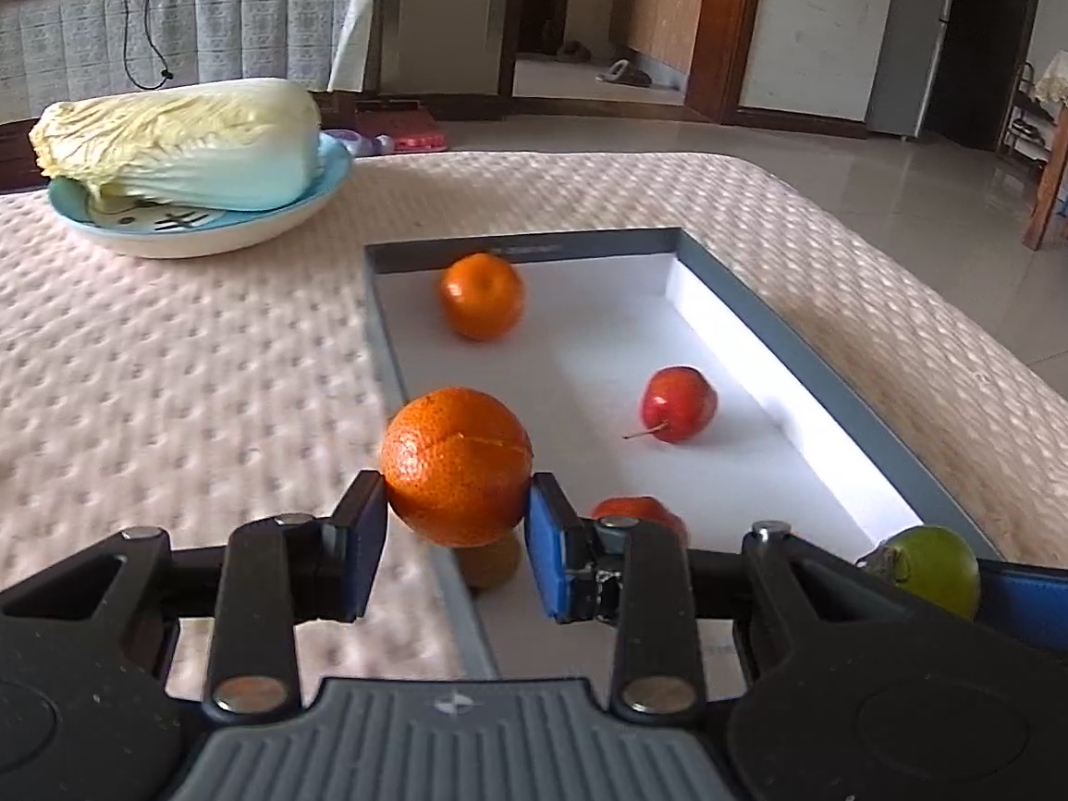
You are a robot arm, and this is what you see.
Which item needs only a narrow doorway for the arm to carry it through, the orange near column 456, row 450 or the cabbage?
The orange.
If the cabbage tows the brown kiwi-like fruit near column 492, row 563 behind it, which way is the pair heading in the image, right or left?
Left.
If you stood beside the camera facing the same way as the lens, which side is the cabbage on, left or right?
Left.
Does the orange near column 456, row 450 need a smaller clear spot on the shelf than the cabbage before the robot sets it down?
Yes.
Using screen coordinates where y increases downward, is the dy needed to move a cursor from the brown kiwi-like fruit near column 492, row 563 to the cabbage positive or negative?
Negative.
